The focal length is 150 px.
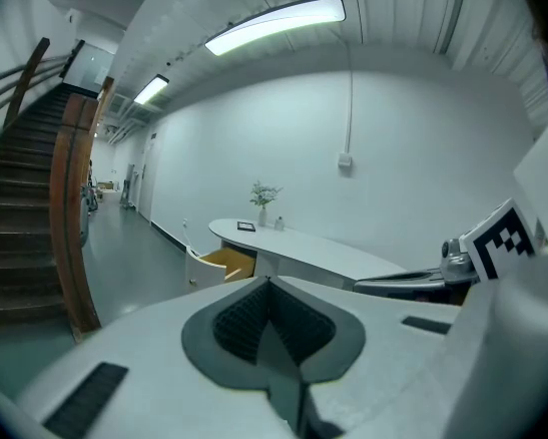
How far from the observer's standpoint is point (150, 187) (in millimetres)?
2341

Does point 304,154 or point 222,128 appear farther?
point 222,128

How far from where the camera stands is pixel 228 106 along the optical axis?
1446 mm

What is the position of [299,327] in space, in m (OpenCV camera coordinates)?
(0.015, 0.064, 0.080)

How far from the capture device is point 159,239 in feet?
6.43

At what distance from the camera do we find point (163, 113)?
7.332 feet

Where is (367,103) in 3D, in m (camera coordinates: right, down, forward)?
(0.743, -0.875, 0.877)

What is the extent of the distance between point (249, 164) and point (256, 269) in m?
0.95

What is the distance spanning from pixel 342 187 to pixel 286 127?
2.302 ft

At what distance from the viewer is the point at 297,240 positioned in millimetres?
923

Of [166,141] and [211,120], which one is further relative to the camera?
[166,141]

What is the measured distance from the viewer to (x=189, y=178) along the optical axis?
68.64 inches

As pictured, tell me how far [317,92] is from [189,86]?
89.72 inches

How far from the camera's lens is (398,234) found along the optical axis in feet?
2.85

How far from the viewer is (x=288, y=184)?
3.886ft

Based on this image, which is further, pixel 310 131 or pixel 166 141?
pixel 166 141

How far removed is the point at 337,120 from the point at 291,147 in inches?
16.91

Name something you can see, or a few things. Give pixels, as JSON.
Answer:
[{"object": "drawer", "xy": [227, 263]}]
